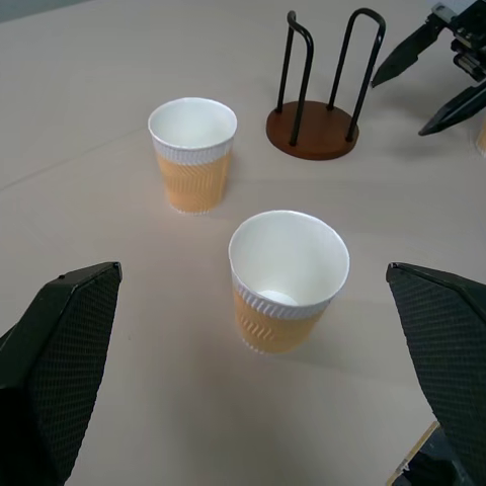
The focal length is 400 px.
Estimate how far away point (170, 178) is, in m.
0.336
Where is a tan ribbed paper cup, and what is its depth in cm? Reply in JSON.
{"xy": [290, 260], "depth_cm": 27.7}
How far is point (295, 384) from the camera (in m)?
0.280
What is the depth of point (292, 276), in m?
0.286
